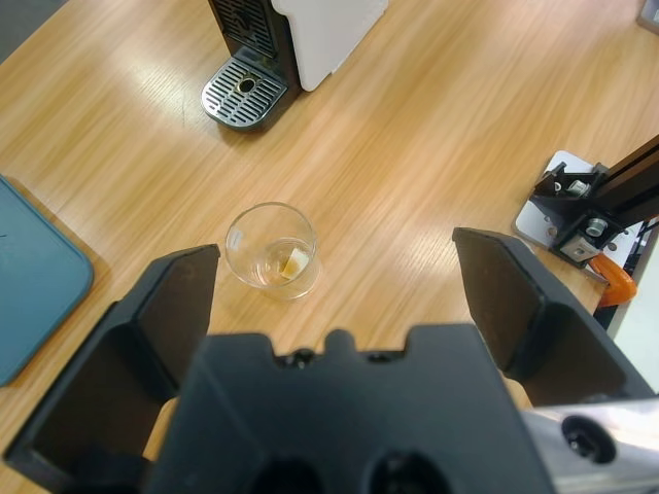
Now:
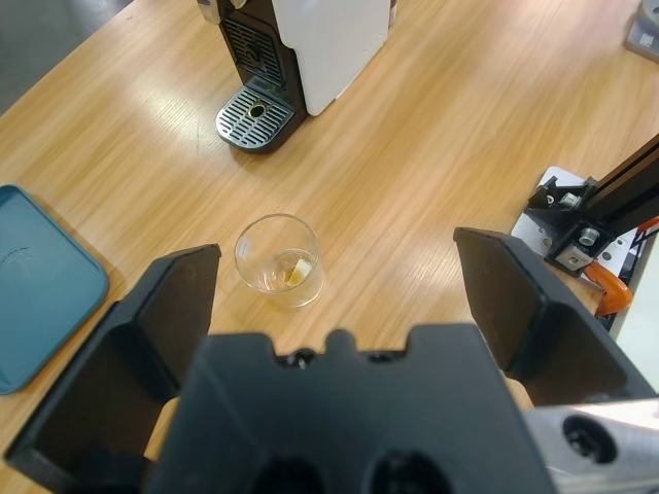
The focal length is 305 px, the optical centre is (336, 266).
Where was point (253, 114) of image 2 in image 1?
[243, 89]
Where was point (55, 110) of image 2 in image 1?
[30, 85]
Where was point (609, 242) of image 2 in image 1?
[617, 233]
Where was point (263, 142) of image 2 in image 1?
[253, 120]
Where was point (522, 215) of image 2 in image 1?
[527, 203]
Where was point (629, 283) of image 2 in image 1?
[633, 274]
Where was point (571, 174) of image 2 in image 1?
[580, 159]
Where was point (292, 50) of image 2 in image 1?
[285, 17]
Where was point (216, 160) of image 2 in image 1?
[204, 139]
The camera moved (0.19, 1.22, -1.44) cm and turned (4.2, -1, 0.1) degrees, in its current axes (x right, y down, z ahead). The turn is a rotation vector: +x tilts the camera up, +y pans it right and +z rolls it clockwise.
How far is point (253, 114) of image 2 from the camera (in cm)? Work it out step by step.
Match in image 1: (243, 89)
Lens distortion: small
With the camera's turn undone = (243, 89) rotated by (-4.2, 1, -0.1) degrees = (252, 119)
Parallax in y = 119 − 114 = 5 px, too small to triangulate
Estimated depth ≈ 37.9 cm
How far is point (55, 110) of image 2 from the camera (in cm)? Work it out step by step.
Match in image 1: (30, 85)
Lens distortion: too large to triangulate
Estimated depth ≈ 43.2 cm
